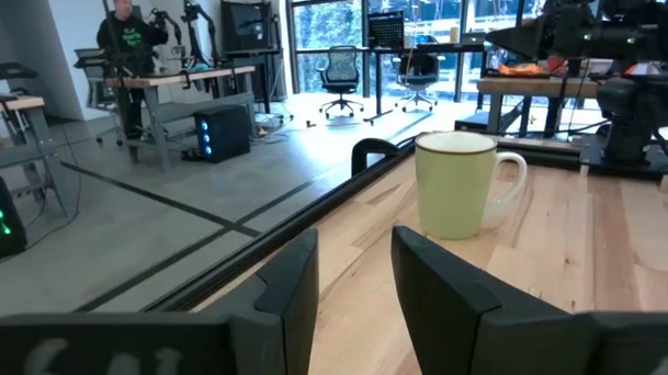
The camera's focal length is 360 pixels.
Query: Would cropping away the right half of this picture keep the handle in view?
Result: no
Query: If the gripper closed right now aiming at the green mug, on which side of the green mug, from the camera's view, would the gripper close, left or right?
Result: left
Query: If a hand at the photo's centre reaches for the handle, does it go left or right?
Result: right
